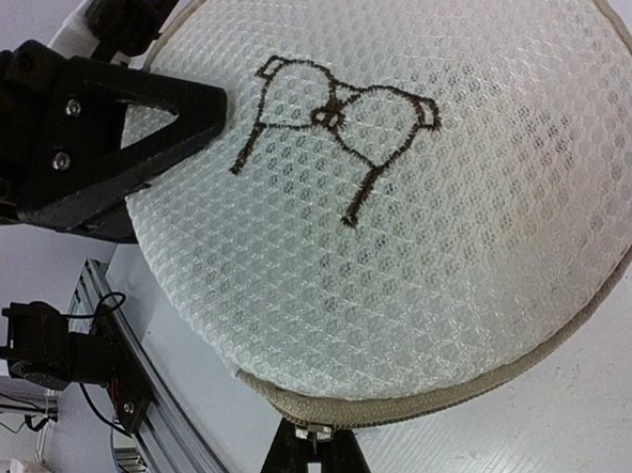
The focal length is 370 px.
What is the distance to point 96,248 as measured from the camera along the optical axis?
53.1 cm

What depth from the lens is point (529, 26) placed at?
0.077 meters

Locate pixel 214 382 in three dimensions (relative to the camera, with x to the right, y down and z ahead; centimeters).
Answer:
(-9.4, 13.5, 31.3)

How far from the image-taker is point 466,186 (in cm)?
7.6

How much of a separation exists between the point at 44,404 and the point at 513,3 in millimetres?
780

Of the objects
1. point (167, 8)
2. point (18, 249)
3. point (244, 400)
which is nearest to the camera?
point (167, 8)

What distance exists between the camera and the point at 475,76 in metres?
0.081

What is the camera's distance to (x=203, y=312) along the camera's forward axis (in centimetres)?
9.0

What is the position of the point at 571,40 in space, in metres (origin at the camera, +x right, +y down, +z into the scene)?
(0.067, -0.052, 0.071)

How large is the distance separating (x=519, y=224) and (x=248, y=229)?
6.4 centimetres

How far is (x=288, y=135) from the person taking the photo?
9.6cm

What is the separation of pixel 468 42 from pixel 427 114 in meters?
0.026

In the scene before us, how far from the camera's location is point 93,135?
4.68 inches

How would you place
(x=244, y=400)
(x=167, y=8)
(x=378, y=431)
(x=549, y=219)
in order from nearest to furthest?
(x=549, y=219) < (x=167, y=8) < (x=378, y=431) < (x=244, y=400)

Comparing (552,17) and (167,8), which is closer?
(552,17)

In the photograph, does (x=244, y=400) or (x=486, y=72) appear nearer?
(x=486, y=72)

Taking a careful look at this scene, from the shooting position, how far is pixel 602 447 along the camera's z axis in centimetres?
13.3

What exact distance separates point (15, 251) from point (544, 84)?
2.113 ft

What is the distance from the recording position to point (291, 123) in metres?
0.096

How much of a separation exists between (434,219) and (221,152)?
0.065 m

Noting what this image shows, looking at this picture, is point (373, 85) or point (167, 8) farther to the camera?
point (167, 8)

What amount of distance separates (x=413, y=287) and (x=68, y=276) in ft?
2.046

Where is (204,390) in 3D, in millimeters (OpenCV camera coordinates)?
(-106, 146, 318)
